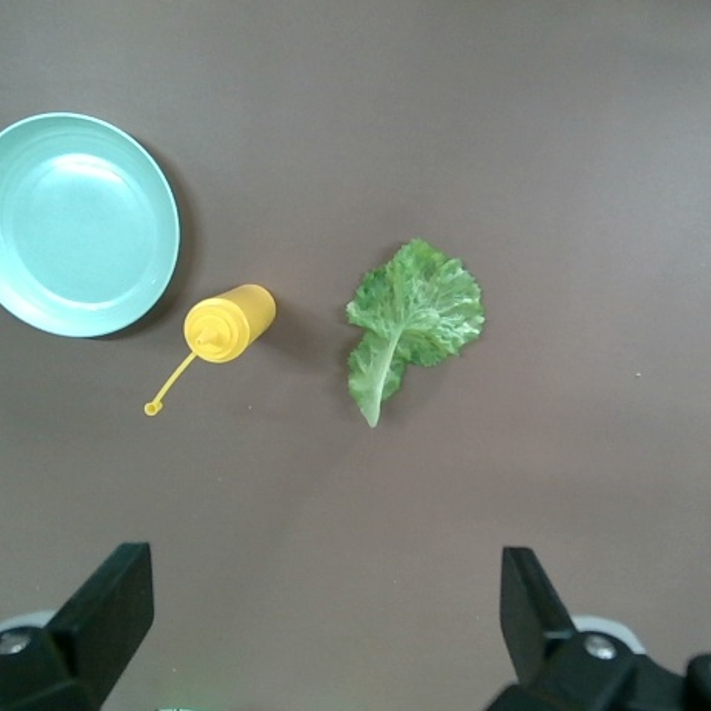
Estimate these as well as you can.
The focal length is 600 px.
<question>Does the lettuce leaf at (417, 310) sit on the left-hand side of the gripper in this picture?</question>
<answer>no</answer>
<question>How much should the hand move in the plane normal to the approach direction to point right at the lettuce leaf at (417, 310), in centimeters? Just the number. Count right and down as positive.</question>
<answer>(6, -5)</answer>
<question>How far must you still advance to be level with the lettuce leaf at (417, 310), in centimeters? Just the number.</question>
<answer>39</answer>
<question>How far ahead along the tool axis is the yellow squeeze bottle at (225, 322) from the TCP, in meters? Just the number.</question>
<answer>0.27</answer>
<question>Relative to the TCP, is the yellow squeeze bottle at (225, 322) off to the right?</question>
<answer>no</answer>
